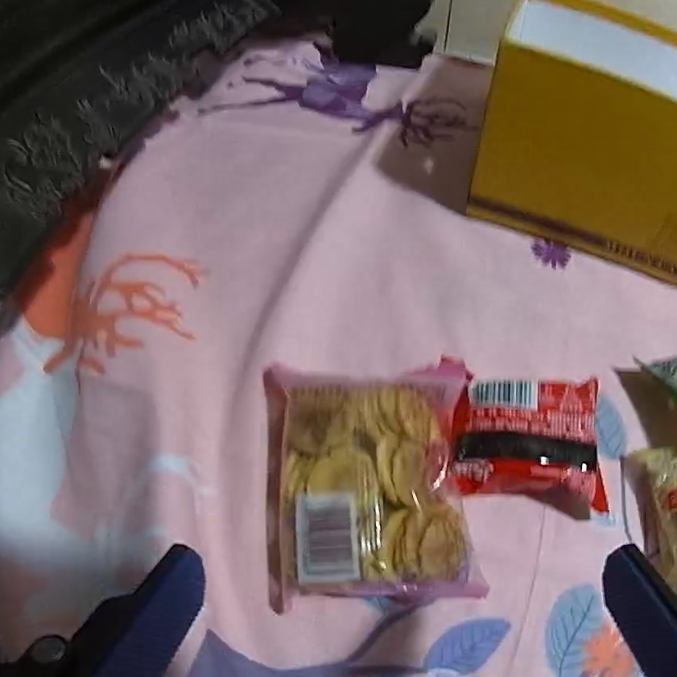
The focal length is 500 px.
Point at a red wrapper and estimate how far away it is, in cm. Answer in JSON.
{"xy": [524, 437], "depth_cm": 19.6}
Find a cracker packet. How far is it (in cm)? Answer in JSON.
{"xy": [368, 510], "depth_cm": 17.1}
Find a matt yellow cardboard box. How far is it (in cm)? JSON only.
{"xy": [627, 143], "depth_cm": 21.4}
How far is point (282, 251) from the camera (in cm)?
26.8
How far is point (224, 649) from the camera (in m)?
0.163
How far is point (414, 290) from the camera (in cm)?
26.2
